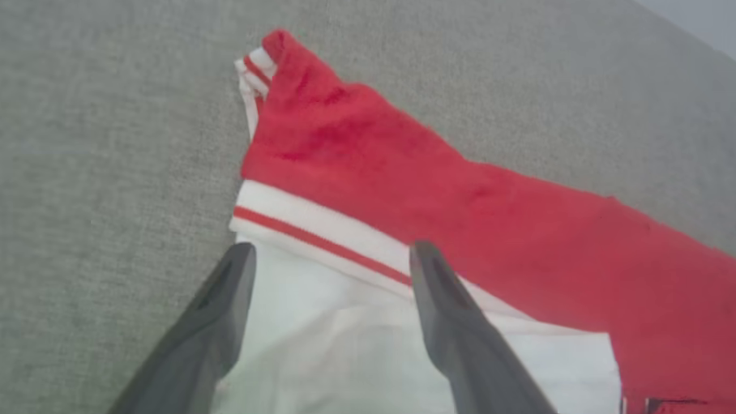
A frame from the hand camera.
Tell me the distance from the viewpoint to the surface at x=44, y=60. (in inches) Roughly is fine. 5 in
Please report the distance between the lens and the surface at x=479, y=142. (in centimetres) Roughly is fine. 21 cm
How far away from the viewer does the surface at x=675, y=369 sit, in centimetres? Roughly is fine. 21 cm
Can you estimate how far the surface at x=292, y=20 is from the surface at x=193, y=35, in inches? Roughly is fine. 2 in
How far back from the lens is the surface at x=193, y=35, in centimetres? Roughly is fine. 17 cm
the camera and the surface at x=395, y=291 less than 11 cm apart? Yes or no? no
